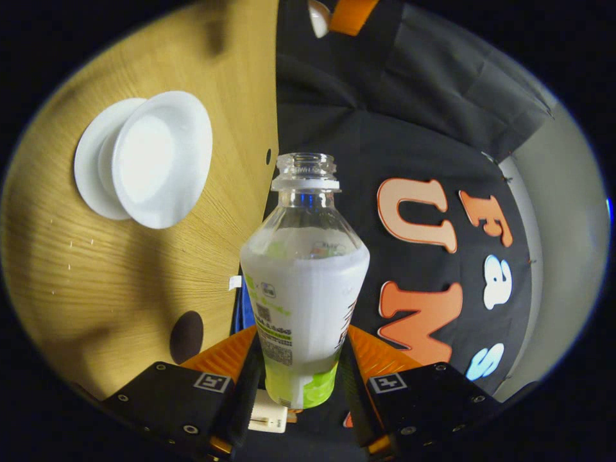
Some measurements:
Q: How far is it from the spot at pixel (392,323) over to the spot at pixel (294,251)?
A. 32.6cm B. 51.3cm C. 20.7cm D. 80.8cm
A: B
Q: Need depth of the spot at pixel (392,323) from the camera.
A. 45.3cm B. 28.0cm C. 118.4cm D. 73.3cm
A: A
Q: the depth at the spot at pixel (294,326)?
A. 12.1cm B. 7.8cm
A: B
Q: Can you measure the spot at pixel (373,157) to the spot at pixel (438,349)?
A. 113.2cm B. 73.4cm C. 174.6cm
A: B
